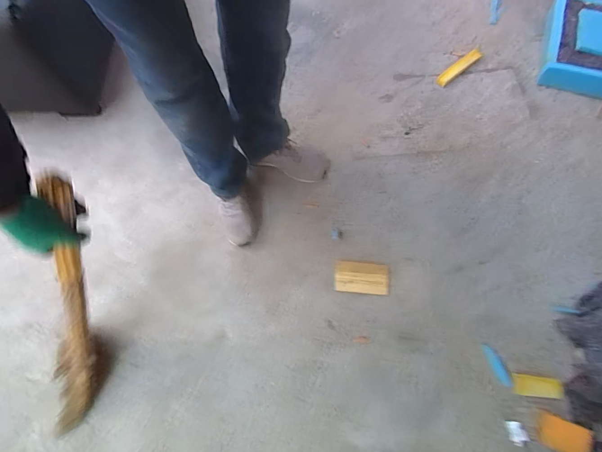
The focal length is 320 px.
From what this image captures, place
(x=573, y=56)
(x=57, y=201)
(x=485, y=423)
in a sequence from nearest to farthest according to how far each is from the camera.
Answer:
(x=57, y=201) < (x=485, y=423) < (x=573, y=56)

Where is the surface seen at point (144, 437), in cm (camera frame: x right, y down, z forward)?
(-37.1, 50.2, 76.5)

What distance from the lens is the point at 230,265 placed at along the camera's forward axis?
35.41 inches

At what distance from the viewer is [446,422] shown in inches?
29.10

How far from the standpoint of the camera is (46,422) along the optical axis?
2.522 ft

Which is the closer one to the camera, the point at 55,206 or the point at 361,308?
the point at 55,206

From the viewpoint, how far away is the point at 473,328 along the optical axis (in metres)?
0.811

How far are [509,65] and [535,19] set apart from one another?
27.1 centimetres

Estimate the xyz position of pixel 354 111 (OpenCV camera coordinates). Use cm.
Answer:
(18.5, -39.2, 110.8)

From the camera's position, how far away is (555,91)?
104.7 centimetres

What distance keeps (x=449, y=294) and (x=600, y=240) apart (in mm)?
434

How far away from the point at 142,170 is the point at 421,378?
97.1cm

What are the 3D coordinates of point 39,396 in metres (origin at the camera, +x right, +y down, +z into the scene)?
(-0.639, 0.416, 0.787)

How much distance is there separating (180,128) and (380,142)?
25.23 inches

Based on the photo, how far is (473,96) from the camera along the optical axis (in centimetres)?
109.1

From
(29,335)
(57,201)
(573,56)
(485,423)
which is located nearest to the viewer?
(57,201)

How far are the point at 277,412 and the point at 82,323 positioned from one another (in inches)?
18.86

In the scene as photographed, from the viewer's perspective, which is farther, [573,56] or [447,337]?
[573,56]

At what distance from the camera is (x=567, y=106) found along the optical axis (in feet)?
3.356

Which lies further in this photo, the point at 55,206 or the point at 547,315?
the point at 547,315

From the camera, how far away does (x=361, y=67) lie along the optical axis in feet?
3.850

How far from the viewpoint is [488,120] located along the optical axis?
1044 mm

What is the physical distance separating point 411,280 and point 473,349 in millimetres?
216
